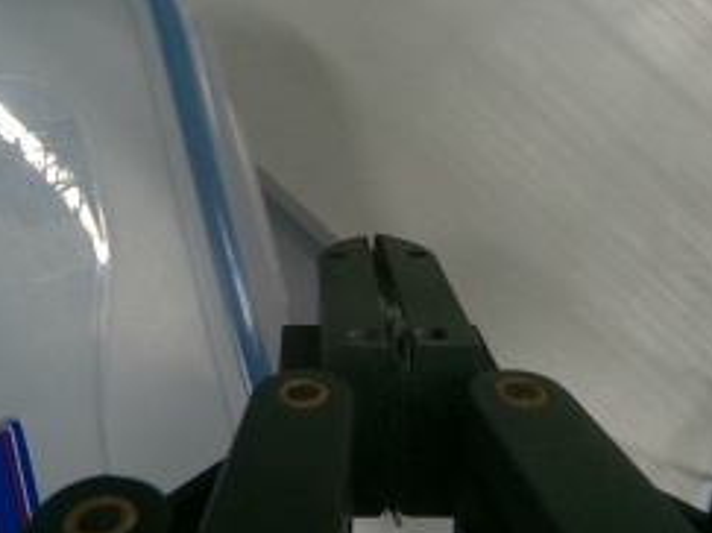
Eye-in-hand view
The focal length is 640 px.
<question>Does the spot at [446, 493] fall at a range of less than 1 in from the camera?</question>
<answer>no</answer>
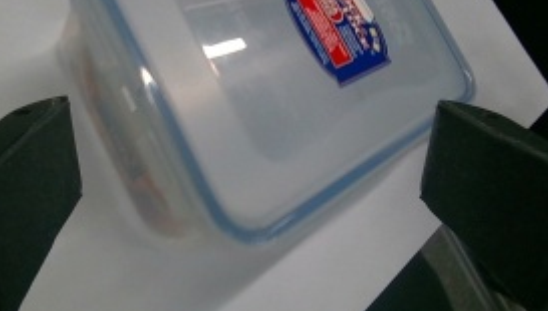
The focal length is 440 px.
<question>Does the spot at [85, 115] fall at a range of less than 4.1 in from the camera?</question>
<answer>no</answer>
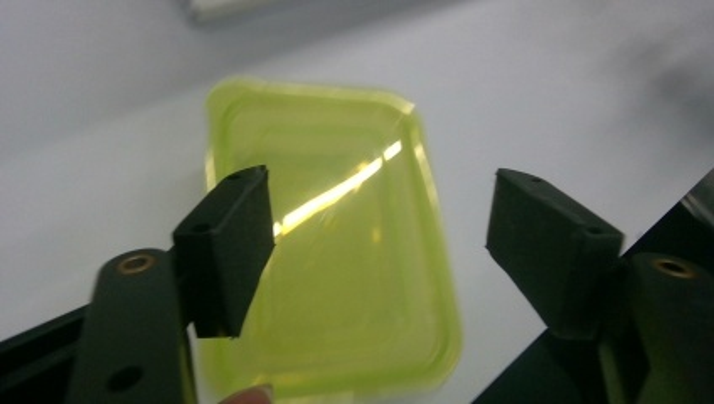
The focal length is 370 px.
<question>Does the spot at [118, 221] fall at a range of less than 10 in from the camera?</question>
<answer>yes</answer>
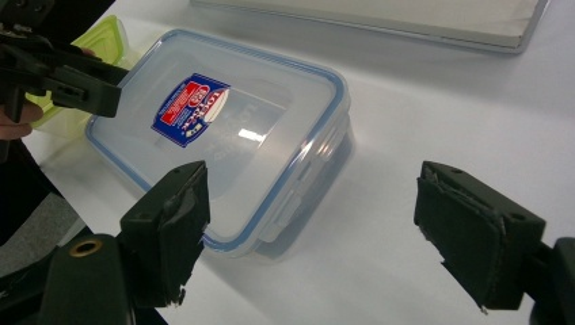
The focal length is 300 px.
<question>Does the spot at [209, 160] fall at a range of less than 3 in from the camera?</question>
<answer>no</answer>
